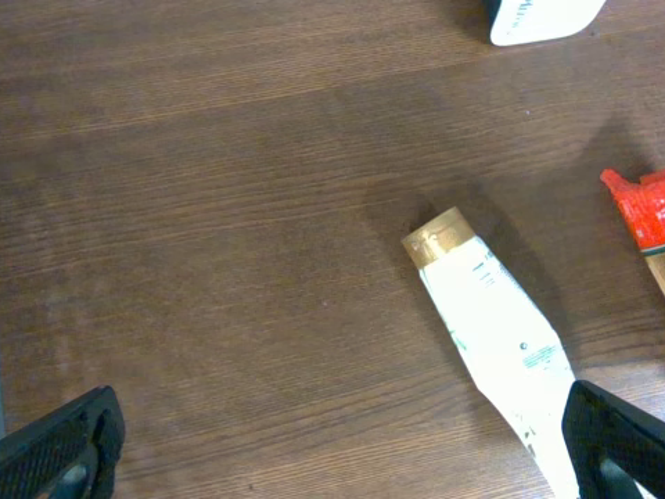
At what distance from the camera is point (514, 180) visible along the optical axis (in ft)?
1.190

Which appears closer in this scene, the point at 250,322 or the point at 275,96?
the point at 250,322

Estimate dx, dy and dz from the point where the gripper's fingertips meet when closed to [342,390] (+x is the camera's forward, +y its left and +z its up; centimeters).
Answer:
(24.0, -0.6, -7.1)

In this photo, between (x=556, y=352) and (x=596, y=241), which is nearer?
(x=556, y=352)

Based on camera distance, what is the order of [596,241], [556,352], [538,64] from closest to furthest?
[556,352]
[596,241]
[538,64]

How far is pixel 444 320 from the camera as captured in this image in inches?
12.61

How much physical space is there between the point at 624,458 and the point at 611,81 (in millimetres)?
406

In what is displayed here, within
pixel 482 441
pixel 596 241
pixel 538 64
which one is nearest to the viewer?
pixel 482 441

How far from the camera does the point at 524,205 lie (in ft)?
1.177

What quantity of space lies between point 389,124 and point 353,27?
9.4 centimetres

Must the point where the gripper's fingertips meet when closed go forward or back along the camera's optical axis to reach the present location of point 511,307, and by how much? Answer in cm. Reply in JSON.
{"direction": "forward", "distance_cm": 20.8}

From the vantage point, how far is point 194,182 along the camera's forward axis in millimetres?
365

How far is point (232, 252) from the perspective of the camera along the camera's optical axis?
1.162 ft

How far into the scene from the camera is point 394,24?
1.273 feet

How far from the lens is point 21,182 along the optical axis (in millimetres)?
366

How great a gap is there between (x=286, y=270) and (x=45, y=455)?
27.5 centimetres

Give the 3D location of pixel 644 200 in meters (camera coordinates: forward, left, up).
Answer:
(0.317, -0.227, 0.036)

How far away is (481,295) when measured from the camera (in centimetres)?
30.4

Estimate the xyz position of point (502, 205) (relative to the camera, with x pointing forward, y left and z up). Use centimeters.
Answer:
(35.9, -13.7, 3.5)

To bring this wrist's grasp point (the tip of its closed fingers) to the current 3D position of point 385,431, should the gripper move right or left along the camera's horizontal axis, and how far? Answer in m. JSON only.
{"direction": "right", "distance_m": 0.037}

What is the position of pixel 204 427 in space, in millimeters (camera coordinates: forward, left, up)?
(332, 94, -131)

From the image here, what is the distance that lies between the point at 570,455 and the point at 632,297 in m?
0.320

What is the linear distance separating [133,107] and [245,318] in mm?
199

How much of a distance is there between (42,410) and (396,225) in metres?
0.300

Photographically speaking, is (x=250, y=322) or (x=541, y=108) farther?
(x=541, y=108)

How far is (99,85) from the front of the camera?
1.245 feet

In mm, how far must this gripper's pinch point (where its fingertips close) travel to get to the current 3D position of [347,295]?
253
